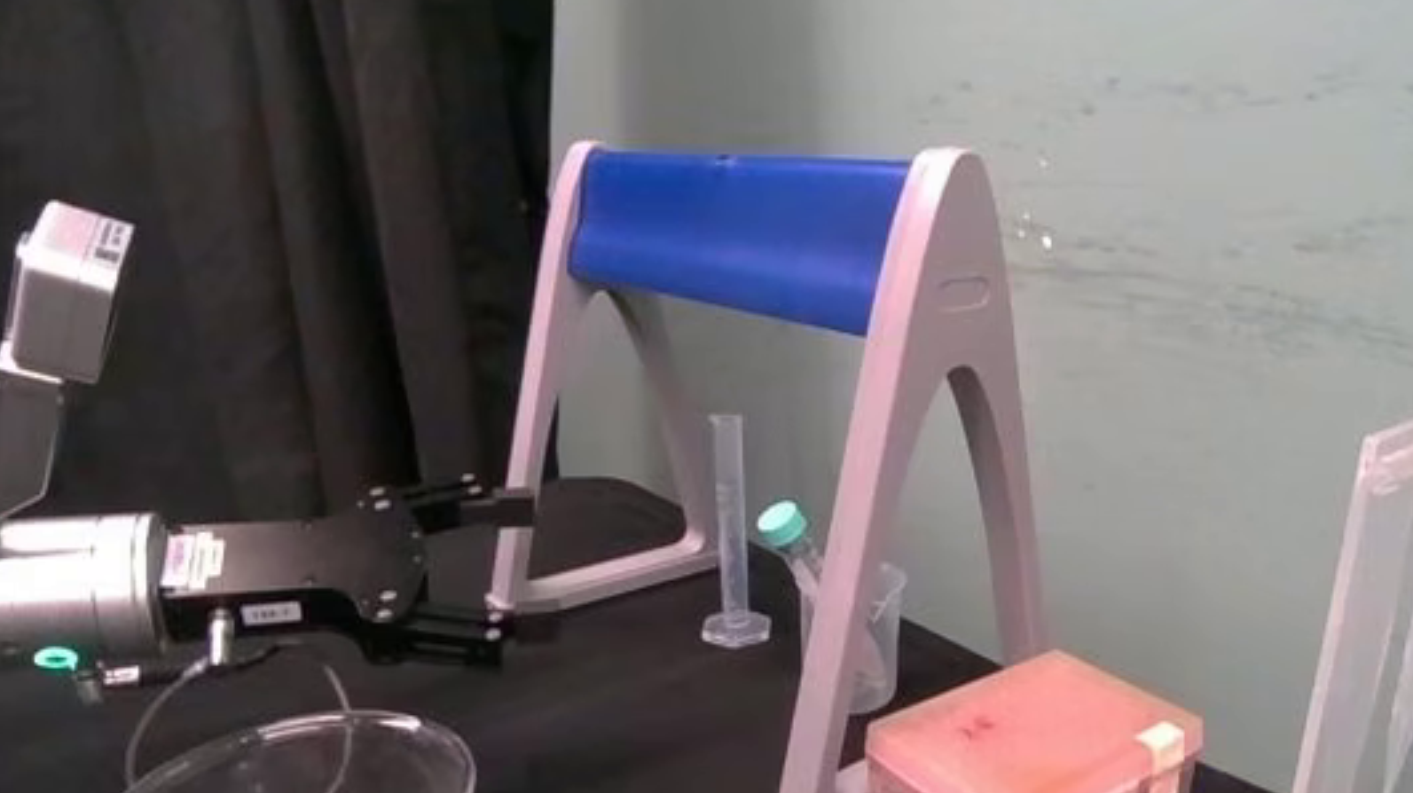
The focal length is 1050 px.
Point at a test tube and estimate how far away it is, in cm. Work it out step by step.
Position in the image: (733, 629)
Edge pixels: (737, 416), (737, 647)
Size in pixels = 647 - 416 = 231 px
Physical size: about 13.6 cm
Depth = focal length * physical size / size in pixels = 1050 * 13.6 / 231 = 61.8 cm
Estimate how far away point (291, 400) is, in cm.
113.2
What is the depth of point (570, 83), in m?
1.336
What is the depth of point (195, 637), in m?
0.403
